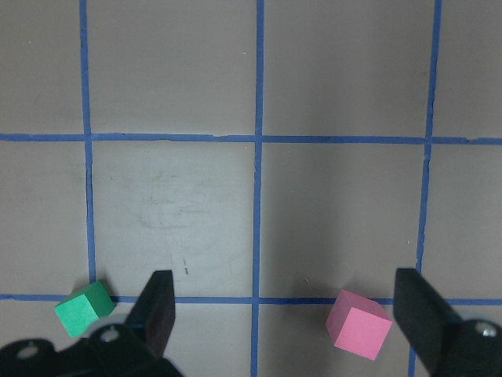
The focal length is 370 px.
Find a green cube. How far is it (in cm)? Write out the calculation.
Position in the image: (89, 304)
Opposite edges: (73, 291), (93, 321)
Size in the image = √((93 - 73)² + (321 - 291)²) = 36 px
True size ≈ 5.0 cm
Depth = focal length × true size / size in the image = 370 × 5.0 / 36 = 51.4 cm
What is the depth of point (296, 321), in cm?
54.3
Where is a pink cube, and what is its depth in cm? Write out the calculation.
Position in the image: (358, 323)
Opposite edges: (330, 313), (385, 336)
Size in the image = √((385 - 330)² + (336 - 313)²) = 60 px
True size ≈ 7.9 cm
Depth = focal length × true size / size in the image = 370 × 7.9 / 60 = 48.7 cm
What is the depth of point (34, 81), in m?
0.498
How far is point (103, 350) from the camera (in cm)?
9.2
